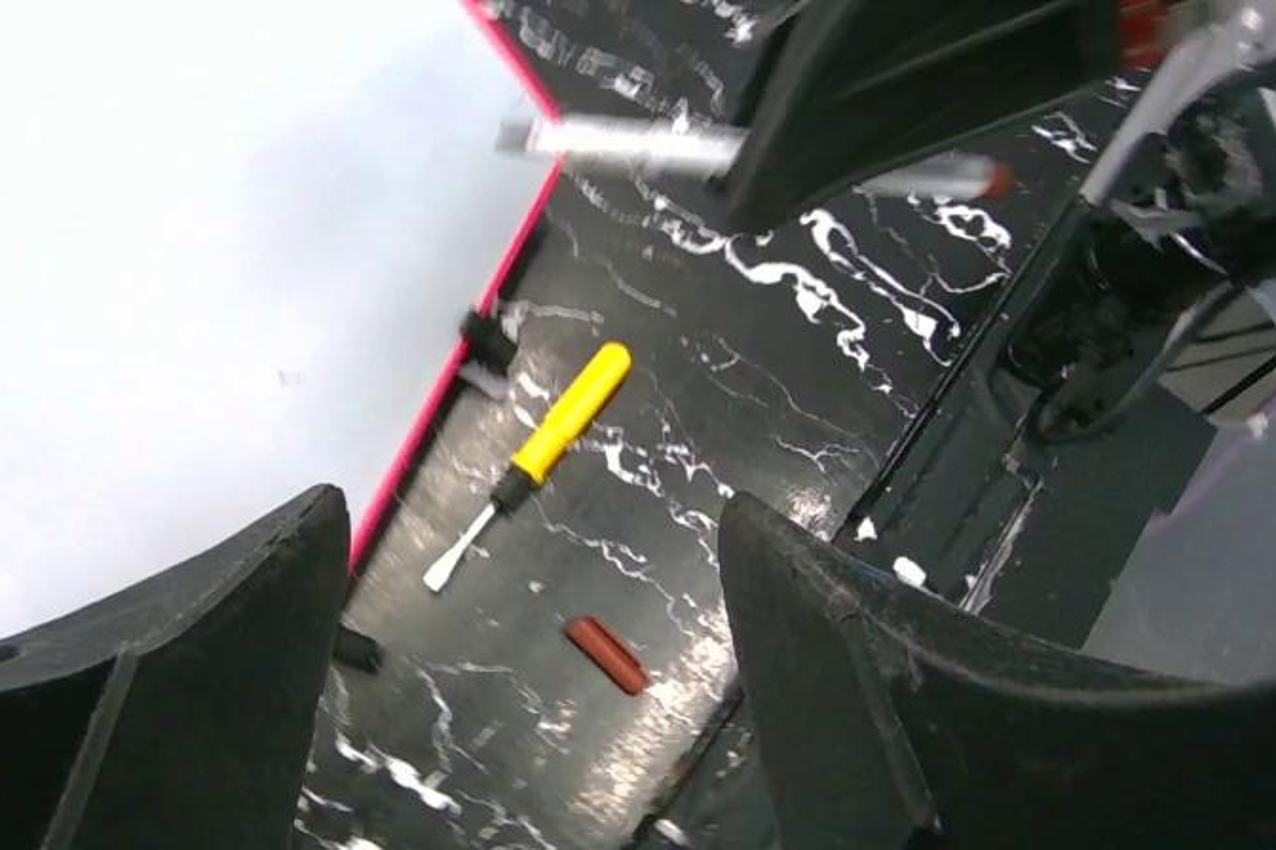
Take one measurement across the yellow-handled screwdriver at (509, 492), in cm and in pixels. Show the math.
Real size ≈ 14.6 cm
Edges: (433, 591), (622, 348)
Size in the image = sqrt((622 - 433)^2 + (591 - 348)^2) = 308 px
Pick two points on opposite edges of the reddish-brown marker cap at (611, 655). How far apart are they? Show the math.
Real size ≈ 4.1 cm
Edges: (576, 620), (643, 687)
Size in the image = sqrt((643 - 576)^2 + (687 - 620)^2) = 95 px
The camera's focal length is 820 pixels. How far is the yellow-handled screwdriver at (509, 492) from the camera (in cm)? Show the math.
Distance = focal length * real size / size in the image = 820 * 14.6 / 308 = 38.9 cm
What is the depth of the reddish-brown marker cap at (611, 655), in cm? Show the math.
Distance = focal length * real size / size in the image = 820 * 4.1 / 95 = 35.4 cm
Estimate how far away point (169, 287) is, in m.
0.28
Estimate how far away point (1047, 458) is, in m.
0.42
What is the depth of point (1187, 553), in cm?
41.4
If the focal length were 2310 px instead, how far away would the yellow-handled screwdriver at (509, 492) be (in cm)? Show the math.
Distance = focal length * real size / size in the image = 2310 * 14.6 / 308 = 109.5 cm
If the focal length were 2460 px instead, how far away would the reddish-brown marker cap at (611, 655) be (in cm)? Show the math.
Distance = focal length * real size / size in the image = 2460 * 4.1 / 95 = 106.2 cm
